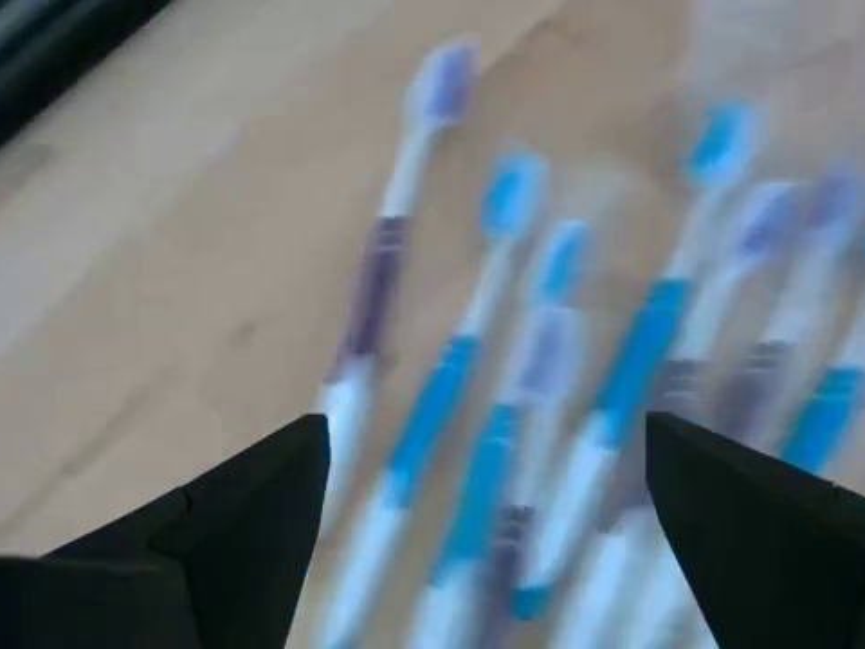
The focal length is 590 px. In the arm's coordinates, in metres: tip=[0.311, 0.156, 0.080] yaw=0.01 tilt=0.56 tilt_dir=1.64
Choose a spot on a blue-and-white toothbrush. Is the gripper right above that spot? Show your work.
Blue-and-white toothbrush: pixel (725, 150)
Spot straight below the gripper: (471, 442)
Gap right in the image ≈ 0.088 m
Gap up in the image ≈ 0.097 m
Image right, in the arm's axes = (cos(yaw), sin(yaw)) = (cos(0.01), sin(0.01)) = (1.000, 0.010)
Image up, in the arm's axes = (-sin(yaw), cos(yaw)) = (-0.010, 1.000)
Move = gap right * image right + gap up * image up = 0.088 * (1.000, 0.010) + 0.097 * (-0.010, 1.000) = (0.087, 0.098) m
Target = tip + move = (0.311, 0.156) + (0.087, 0.098) = (0.398, 0.254) m
Length of the move = sqrt(0.087^2 + 0.098^2) = 0.131 m
Lined up (within 0.02 m)? 0.131 >= 0.02, so no
